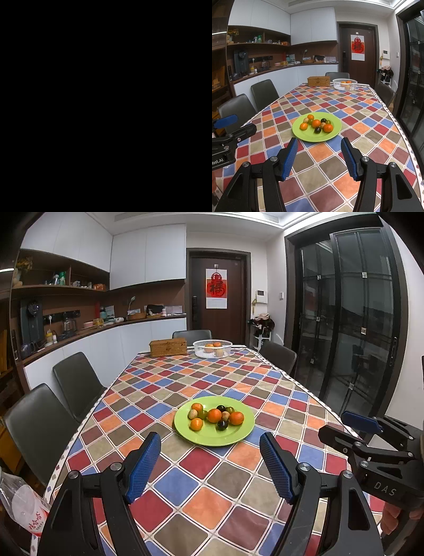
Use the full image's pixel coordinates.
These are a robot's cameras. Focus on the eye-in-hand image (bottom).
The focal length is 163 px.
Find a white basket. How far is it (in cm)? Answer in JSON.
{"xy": [212, 349], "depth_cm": 94.5}
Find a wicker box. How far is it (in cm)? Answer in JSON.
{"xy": [168, 347], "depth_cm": 104.5}
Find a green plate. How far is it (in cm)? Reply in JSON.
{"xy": [212, 440], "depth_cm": 37.4}
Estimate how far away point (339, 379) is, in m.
1.199
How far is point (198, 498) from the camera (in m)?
0.254
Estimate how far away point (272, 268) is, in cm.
178.7
